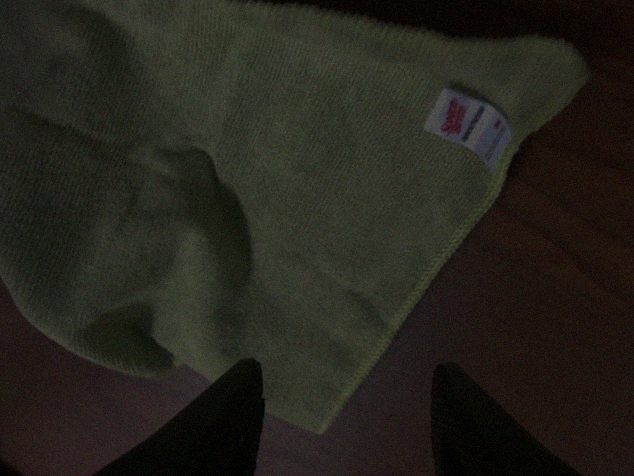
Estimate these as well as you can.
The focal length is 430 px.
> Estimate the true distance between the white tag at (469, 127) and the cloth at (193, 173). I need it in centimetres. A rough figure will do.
About 13 cm
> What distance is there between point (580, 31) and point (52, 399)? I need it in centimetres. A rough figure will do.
About 42 cm
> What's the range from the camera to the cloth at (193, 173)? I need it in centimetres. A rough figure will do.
About 22 cm
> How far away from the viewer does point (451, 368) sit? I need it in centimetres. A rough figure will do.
About 9 cm
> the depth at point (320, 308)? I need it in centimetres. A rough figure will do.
About 23 cm
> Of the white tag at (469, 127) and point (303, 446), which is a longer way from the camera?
Point (303, 446)
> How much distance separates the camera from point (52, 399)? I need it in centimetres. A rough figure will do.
About 35 cm
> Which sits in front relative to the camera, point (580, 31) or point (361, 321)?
Point (580, 31)
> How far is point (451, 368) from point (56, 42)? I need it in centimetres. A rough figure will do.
About 25 cm
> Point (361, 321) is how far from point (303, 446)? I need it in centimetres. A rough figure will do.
About 11 cm
